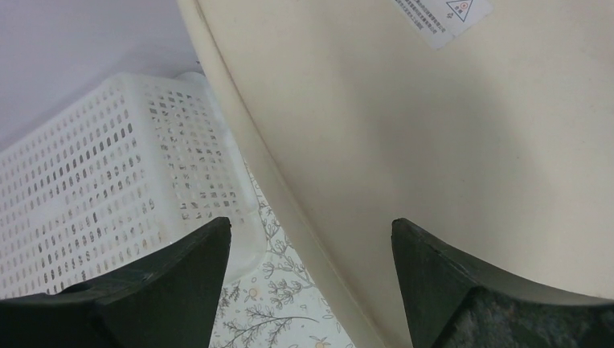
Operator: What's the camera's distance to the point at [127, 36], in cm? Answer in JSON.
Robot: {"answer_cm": 36.0}
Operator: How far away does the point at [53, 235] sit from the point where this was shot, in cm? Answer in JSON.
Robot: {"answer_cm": 34.1}
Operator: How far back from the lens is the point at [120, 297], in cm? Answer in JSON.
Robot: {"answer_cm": 6.7}
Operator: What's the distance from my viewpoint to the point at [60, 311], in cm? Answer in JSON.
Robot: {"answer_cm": 5.0}
